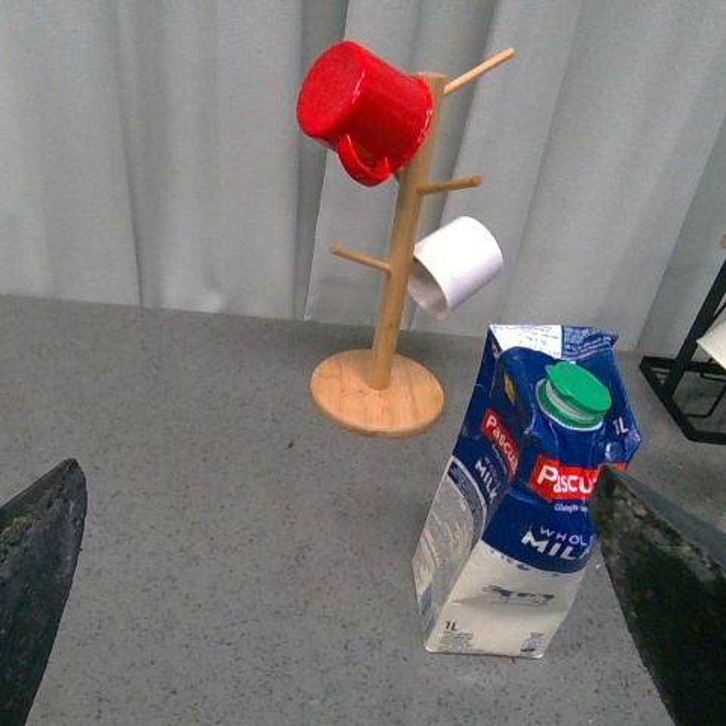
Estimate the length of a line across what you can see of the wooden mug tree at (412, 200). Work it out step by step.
Real size ≈ 29.3 cm
Endpoints: (366, 432), (438, 75)
Apparent size = √((438 - 366)² + (432 - 75)²) = 364 px
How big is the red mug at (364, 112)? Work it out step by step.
Real size ≈ 9.3 cm
Endpoints: (307, 74), (416, 147)
Apparent size = √((416 - 307)² + (147 - 74)²) = 131 px
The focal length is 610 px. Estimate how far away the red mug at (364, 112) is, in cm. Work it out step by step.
Depth = focal length · real size / apparent size = 610 · 9.3 / 131 = 43.3 cm
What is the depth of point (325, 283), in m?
0.689
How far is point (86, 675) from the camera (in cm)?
35.1
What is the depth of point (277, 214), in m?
0.648
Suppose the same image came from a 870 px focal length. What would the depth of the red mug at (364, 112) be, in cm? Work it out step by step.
Depth = focal length · real size / apparent size = 870 · 9.3 / 131 = 61.8 cm
